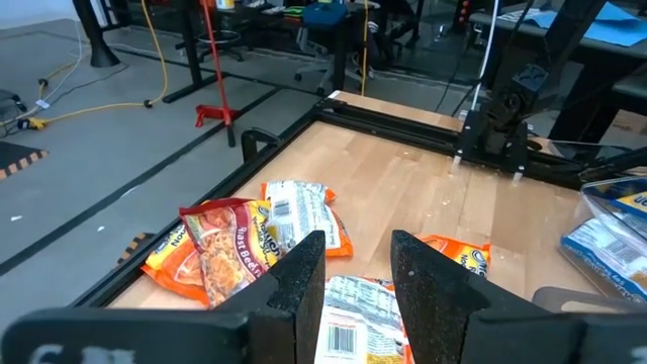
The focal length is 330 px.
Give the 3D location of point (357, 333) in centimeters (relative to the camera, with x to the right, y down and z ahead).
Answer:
(2.9, 13.8, 30.4)

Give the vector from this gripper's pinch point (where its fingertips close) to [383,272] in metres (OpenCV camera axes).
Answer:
(0.063, 0.092, 0.307)

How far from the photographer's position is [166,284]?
0.375 m

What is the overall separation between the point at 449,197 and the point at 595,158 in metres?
0.315

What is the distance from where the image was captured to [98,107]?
248.2cm

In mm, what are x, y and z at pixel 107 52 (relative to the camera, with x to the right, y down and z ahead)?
(-2096, -1275, 3100)

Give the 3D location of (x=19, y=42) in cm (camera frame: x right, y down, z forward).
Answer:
(-329.2, -152.6, 348.5)

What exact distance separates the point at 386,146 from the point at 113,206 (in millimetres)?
1614

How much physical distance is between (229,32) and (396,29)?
5.711ft

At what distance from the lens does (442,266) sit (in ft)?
0.254

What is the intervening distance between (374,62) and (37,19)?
3.650 meters

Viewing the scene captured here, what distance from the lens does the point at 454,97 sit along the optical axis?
295.1 cm

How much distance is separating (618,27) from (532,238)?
2.746 feet

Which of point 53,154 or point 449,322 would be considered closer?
point 449,322

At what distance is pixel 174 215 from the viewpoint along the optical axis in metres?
1.649

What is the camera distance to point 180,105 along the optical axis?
2591 millimetres

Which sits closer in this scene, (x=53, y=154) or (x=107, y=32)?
(x=53, y=154)

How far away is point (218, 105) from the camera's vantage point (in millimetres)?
2598

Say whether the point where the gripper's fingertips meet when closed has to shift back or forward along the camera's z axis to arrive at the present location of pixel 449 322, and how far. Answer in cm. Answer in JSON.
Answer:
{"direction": "back", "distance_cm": 4.5}

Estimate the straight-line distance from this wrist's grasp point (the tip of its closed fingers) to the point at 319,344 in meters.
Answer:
0.225

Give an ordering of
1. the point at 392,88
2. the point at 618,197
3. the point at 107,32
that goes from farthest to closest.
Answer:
the point at 107,32
the point at 392,88
the point at 618,197

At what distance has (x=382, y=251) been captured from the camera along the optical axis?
0.444 metres

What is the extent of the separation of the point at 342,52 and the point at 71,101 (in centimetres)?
215.6

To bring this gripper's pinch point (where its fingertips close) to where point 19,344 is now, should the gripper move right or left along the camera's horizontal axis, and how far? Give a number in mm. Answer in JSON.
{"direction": "left", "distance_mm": 45}

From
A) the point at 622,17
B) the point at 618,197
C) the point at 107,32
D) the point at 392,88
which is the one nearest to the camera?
the point at 618,197

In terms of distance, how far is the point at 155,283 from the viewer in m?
0.387

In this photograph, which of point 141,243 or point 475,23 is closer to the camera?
point 475,23
